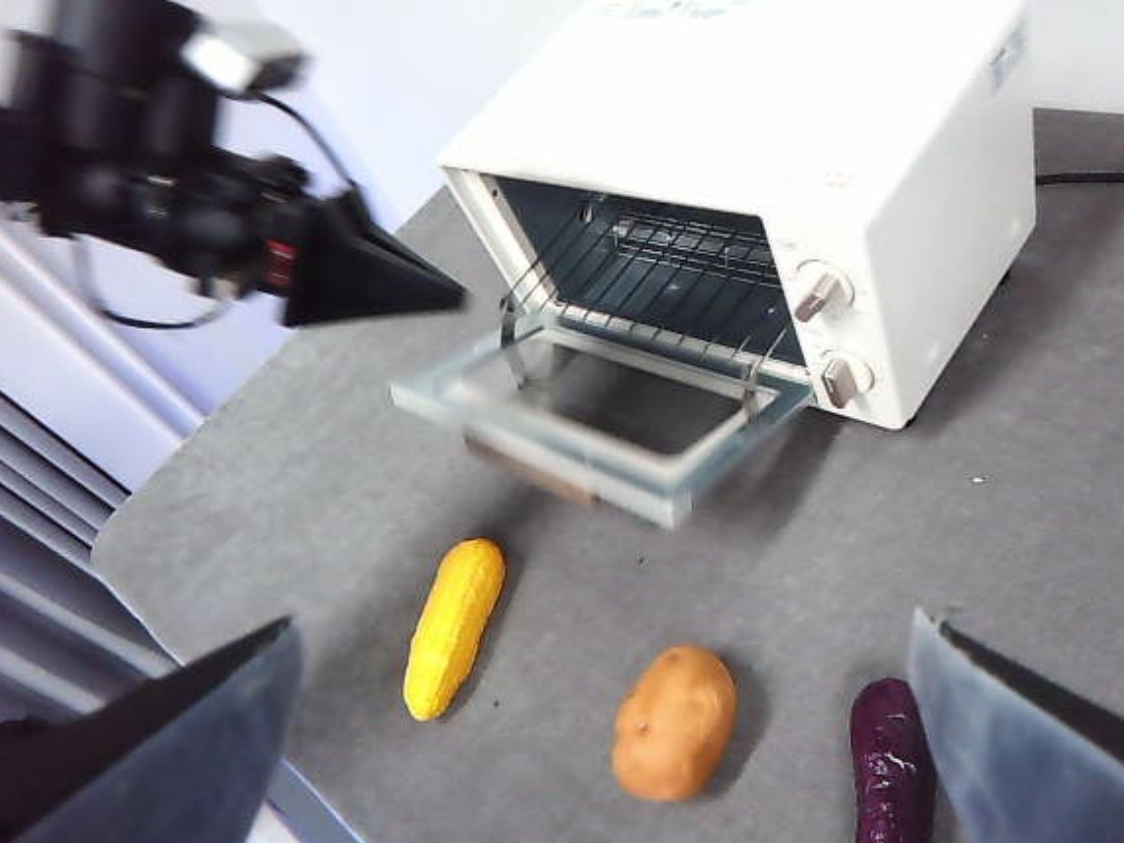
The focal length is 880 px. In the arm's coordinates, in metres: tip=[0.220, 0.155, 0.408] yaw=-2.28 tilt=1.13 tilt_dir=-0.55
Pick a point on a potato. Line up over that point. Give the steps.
Potato: at (674, 718)
Going straight down, the gripper lands: below the image
Offset right in the image ≈ -0.071 m
Offset up in the image ≈ 0.156 m
Image right, in the arm's axes = (cos(yaw), sin(yaw)) = (cos(-2.28), sin(-2.28)) = (-0.651, -0.759)
Image up, in the arm's axes = (-sin(yaw), cos(yaw)) = (0.759, -0.651)
Move = offset right × image right + offset up × image up = -0.071 × (-0.651, -0.759) + 0.156 × (0.759, -0.651) = (0.165, -0.048) m
Target = tip + move = (0.220, 0.155) + (0.165, -0.048) = (0.385, 0.107) m
Distance to move = √(0.165² + (-0.048)²) = 0.172 m
Lined up to begin with (within 0.02 m)? 0.172 ≥ 0.02, so no
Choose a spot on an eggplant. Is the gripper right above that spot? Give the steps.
Eggplant: at (893, 765)
Going straight down, the gripper lands: below the image
Offset right in the image ≈ 0.040 m
Offset up in the image ≈ 0.122 m
Image right, in the arm's axes = (cos(yaw), sin(yaw)) = (cos(-2.28), sin(-2.28)) = (-0.651, -0.759)
Image up, in the arm's axes = (-sin(yaw), cos(yaw)) = (0.759, -0.651)
Move = offset right × image right + offset up × image up = 0.040 × (-0.651, -0.759) + 0.122 × (0.759, -0.651) = (0.067, -0.110) m
Target = tip + move = (0.220, 0.155) + (0.067, -0.110) = (0.287, 0.045) m
Distance to move = √(0.067² + (-0.110)²) = 0.129 m
Lined up (within 0.02 m)? 0.129 ≥ 0.02, so no
